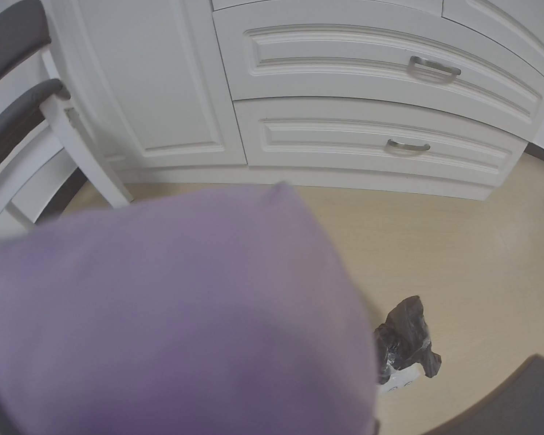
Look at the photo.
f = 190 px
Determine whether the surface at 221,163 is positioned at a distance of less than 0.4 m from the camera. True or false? false
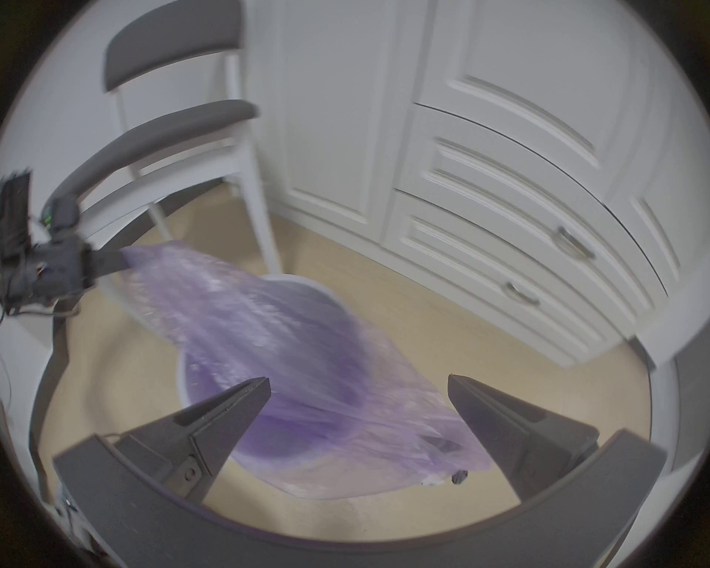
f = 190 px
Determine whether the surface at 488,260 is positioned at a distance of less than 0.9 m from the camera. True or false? true
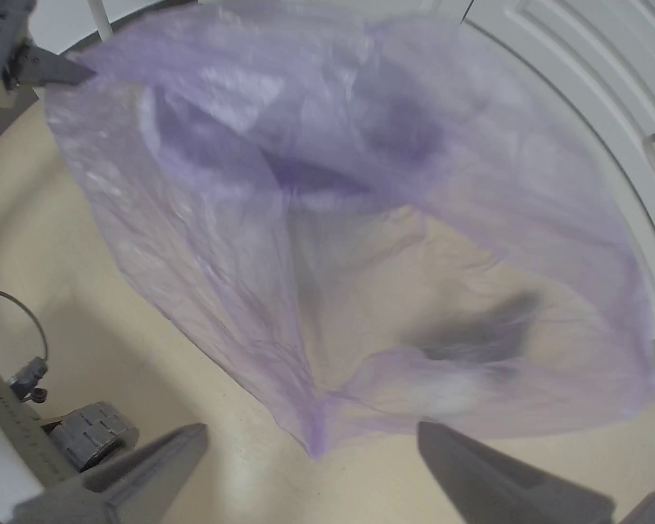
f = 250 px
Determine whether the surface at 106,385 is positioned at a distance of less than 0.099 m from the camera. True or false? false
